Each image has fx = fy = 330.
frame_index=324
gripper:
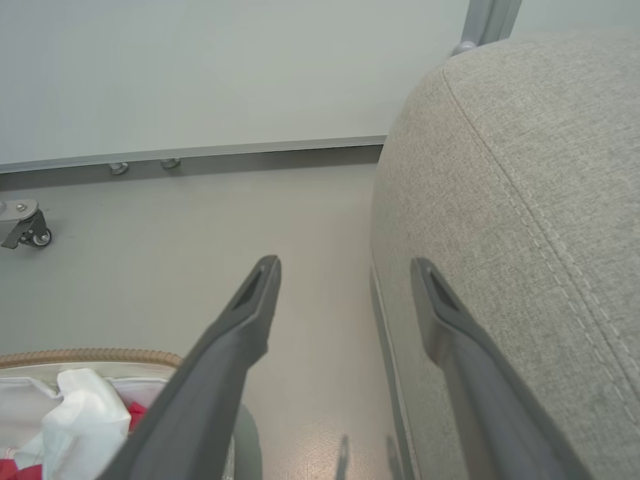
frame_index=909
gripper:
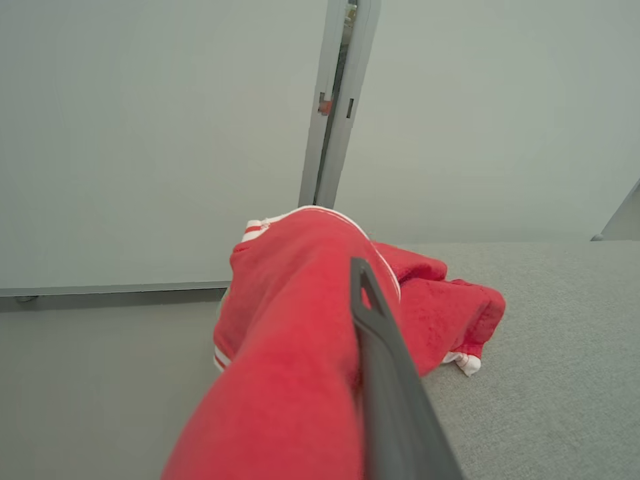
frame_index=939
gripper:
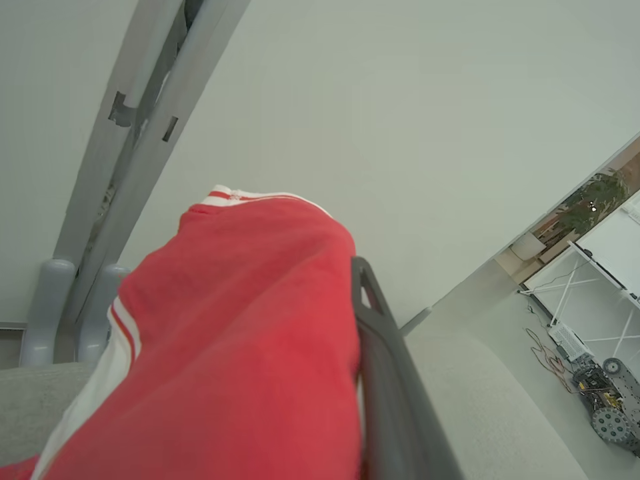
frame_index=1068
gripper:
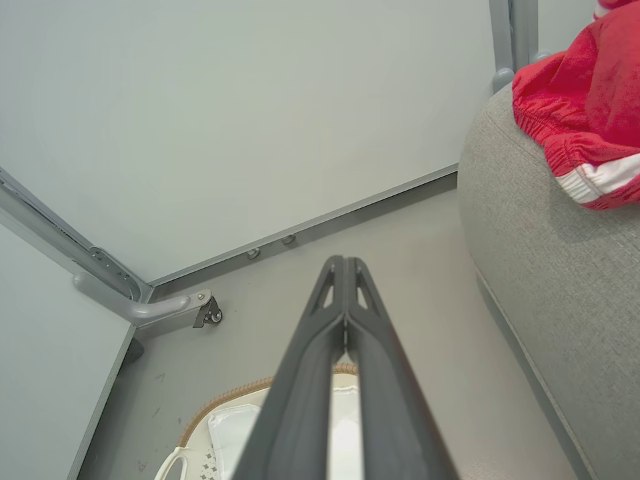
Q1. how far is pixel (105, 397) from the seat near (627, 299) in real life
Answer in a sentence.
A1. It comes to 837 millimeters.

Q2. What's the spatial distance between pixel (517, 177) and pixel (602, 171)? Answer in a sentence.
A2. I get 103 millimeters.

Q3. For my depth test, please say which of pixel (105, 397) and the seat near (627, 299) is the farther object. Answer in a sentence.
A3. Pixel (105, 397) is farther.

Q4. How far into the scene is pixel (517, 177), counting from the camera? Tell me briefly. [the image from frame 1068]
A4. About 278 millimeters.

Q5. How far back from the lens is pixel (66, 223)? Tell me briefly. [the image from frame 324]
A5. Roughly 624 millimeters.

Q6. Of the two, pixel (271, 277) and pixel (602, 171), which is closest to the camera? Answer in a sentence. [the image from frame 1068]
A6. Pixel (602, 171) sits closer.

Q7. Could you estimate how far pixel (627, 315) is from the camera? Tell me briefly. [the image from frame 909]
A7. 390 millimeters from the camera.

